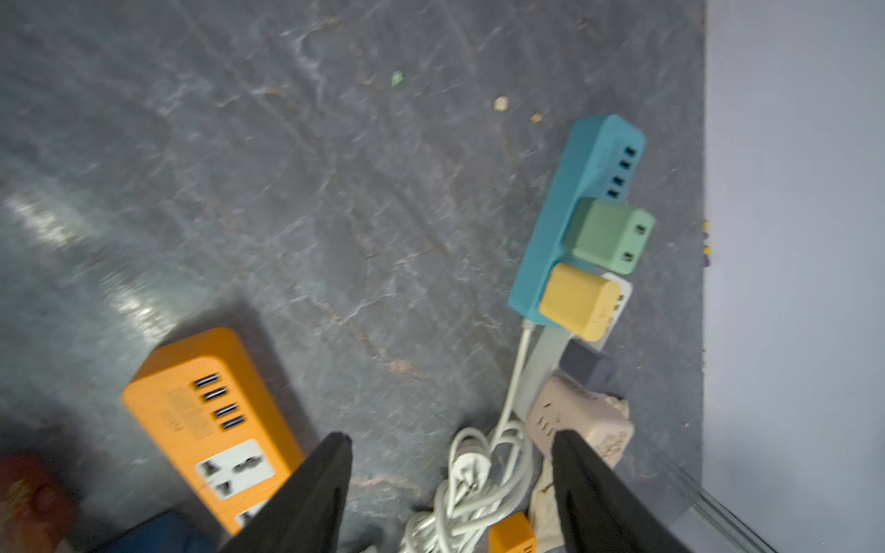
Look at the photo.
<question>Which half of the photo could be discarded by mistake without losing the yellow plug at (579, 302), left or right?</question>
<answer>left</answer>
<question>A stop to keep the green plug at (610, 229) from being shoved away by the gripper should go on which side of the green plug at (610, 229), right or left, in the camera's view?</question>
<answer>right</answer>
